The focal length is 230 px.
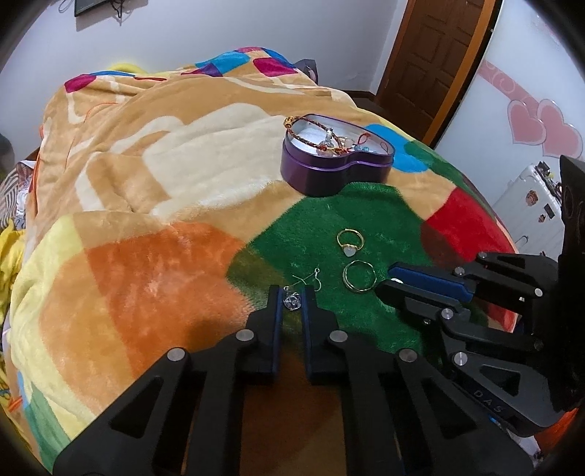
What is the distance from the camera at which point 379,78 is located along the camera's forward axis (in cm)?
162.6

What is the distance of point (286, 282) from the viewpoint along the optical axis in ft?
0.417

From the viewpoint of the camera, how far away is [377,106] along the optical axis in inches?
69.82

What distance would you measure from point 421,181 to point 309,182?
0.430 ft

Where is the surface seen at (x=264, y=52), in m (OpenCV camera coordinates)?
(-0.090, -0.585, 0.537)

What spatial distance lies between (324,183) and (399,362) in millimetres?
132

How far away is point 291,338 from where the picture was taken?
0.100 meters

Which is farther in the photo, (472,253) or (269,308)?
(472,253)

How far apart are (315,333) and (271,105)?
28.0 cm

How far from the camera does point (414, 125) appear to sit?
156.6 centimetres

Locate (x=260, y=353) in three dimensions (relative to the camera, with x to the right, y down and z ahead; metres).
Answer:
(-0.012, 0.043, 0.074)

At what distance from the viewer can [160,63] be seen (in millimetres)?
809

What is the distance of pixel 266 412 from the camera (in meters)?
0.070

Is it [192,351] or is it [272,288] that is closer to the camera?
[192,351]

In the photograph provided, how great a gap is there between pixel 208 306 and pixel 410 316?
10.6cm

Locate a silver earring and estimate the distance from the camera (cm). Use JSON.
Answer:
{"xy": [293, 302], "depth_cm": 11.7}

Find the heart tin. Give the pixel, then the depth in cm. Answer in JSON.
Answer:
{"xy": [329, 172], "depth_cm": 15.7}

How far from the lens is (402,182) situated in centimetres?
20.1

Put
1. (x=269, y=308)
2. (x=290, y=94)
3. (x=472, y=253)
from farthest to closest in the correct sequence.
(x=290, y=94), (x=472, y=253), (x=269, y=308)
